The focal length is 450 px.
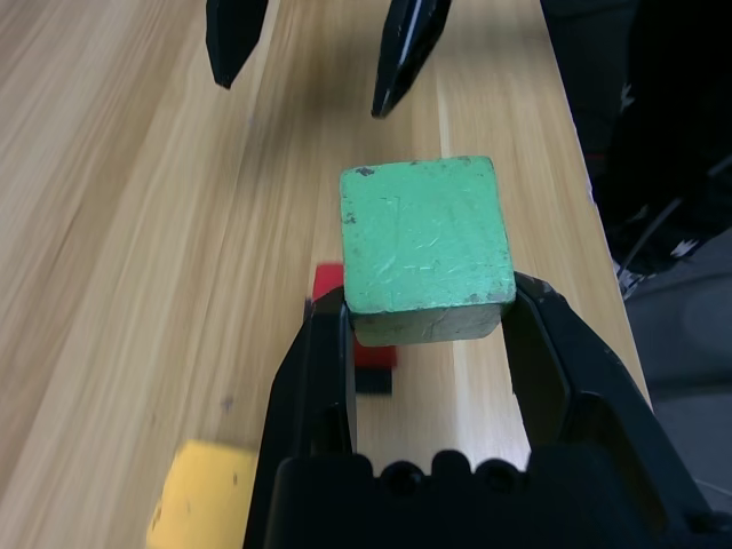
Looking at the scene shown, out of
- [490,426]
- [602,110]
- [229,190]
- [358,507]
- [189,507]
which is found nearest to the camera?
[358,507]

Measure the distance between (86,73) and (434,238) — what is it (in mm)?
383

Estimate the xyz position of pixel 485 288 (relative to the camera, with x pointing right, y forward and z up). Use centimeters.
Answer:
(2.9, 11.1, -0.3)

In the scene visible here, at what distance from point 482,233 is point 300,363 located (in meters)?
0.056

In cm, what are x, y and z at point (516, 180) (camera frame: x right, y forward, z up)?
(9.5, 28.5, 6.2)

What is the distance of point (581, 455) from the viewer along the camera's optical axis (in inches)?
2.42

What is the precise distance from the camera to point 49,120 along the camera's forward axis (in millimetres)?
341

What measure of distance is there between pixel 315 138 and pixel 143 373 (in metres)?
0.187

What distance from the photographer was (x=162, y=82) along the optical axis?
35.5 centimetres

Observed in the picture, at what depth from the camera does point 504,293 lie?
110 mm

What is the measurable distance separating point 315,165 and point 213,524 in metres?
0.219

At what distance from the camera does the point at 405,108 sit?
324 mm

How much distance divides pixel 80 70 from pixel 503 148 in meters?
0.342

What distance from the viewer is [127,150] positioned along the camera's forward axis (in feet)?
1.059

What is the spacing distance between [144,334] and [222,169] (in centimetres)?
12.2

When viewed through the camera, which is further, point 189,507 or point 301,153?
point 301,153

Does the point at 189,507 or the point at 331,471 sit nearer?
the point at 331,471

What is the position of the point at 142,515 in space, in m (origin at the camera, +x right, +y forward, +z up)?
(-0.105, 0.211, -0.112)

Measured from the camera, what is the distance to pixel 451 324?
12.3cm

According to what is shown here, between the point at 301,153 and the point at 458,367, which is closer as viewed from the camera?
the point at 458,367

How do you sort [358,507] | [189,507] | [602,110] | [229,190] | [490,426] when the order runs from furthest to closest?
[602,110] → [229,190] → [490,426] → [189,507] → [358,507]

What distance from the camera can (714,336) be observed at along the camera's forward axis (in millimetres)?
332

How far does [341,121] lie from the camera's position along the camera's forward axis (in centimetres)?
32.3
